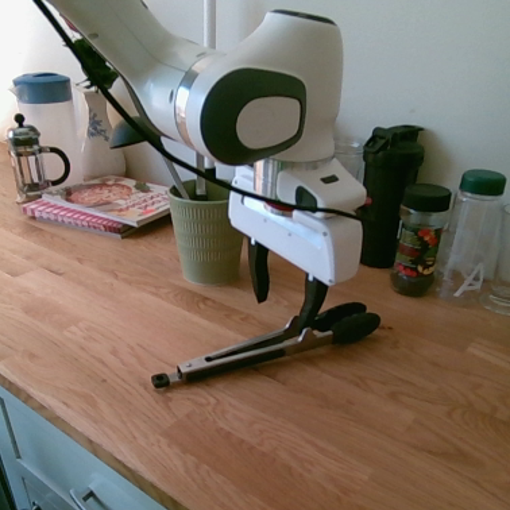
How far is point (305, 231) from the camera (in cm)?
59.3
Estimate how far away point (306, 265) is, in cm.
60.6
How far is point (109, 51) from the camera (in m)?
0.498
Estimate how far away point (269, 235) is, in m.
0.645
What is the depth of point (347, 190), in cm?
54.9
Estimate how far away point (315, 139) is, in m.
0.542
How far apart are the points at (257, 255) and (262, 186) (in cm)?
12.6
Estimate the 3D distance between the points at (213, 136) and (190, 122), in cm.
2.9
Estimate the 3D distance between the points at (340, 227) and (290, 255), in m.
0.088
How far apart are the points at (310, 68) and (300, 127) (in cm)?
5.4
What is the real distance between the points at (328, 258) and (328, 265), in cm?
0.8
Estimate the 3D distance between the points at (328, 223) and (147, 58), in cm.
24.0
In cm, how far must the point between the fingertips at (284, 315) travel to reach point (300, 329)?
4.6
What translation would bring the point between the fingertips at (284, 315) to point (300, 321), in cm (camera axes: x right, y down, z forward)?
1.6, 0.9, -4.3
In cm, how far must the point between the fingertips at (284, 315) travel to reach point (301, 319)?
5.1
